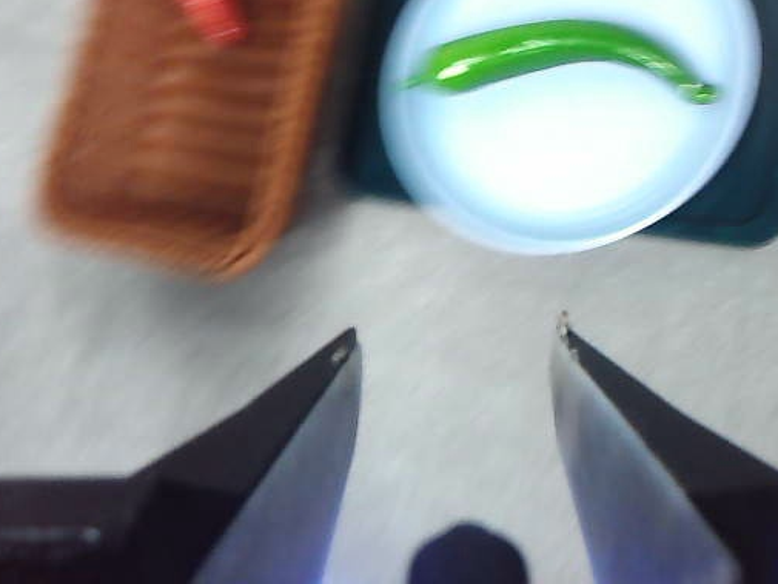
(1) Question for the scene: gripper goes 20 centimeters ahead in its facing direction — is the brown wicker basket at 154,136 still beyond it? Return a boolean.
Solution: True
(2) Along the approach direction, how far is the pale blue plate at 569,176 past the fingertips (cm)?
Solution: 26.2
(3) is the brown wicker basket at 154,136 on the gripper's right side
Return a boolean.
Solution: False
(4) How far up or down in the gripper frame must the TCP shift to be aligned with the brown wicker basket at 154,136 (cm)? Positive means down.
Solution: 5.7
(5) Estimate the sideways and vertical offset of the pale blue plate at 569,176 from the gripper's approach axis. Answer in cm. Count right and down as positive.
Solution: (6.2, 4.9)
